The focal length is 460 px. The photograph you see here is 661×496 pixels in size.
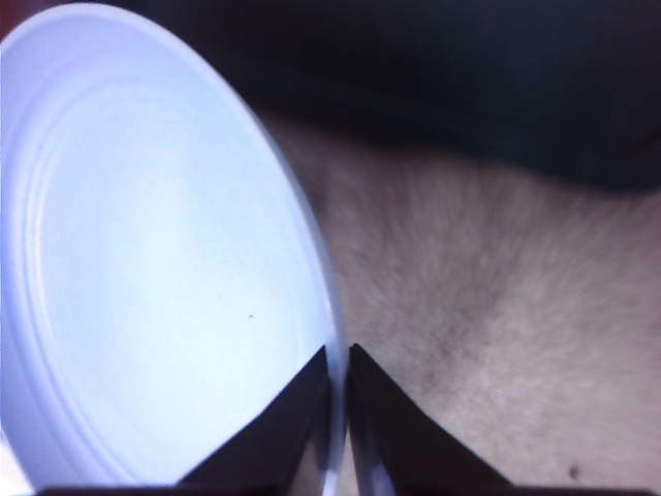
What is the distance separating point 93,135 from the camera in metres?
0.165

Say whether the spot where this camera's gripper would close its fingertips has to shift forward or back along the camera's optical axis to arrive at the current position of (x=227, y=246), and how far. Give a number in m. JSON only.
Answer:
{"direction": "forward", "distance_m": 0.022}

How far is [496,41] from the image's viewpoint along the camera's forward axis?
0.154m

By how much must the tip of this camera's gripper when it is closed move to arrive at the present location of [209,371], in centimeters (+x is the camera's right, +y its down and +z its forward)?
(-4.5, 1.3, 3.7)

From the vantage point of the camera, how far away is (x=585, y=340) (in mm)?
159

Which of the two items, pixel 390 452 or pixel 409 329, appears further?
pixel 409 329

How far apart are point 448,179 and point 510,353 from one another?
67 millimetres

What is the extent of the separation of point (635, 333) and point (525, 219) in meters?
0.051

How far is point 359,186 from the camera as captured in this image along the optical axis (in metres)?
0.184

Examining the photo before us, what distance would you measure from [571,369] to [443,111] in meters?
0.100

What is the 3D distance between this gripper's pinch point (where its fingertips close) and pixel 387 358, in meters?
0.069

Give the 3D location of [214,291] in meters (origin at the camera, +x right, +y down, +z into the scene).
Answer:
(-0.041, 0.015, 0.152)

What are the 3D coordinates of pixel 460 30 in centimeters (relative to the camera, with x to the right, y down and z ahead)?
(4.1, -7.3, 15.8)

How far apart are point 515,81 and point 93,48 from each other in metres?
0.133

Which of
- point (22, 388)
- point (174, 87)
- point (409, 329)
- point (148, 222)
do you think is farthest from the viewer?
point (22, 388)

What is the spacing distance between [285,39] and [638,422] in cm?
18.7

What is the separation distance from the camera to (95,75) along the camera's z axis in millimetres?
150

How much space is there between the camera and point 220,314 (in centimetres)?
15.3

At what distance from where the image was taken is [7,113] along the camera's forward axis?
0.171 meters

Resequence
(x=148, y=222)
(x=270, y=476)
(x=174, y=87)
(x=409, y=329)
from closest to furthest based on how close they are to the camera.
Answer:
(x=270, y=476) → (x=174, y=87) → (x=148, y=222) → (x=409, y=329)

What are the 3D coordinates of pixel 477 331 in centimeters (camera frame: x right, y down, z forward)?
(5.1, 3.1, 17.3)

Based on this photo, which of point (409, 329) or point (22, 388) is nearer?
point (409, 329)

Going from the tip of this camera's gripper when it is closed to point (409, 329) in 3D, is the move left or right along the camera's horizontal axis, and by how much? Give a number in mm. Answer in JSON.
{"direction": "right", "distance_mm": 27}

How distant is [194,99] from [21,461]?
0.180 meters

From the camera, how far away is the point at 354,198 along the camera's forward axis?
0.607ft

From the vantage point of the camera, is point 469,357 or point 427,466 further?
point 469,357

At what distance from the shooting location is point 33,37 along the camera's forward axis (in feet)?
0.481
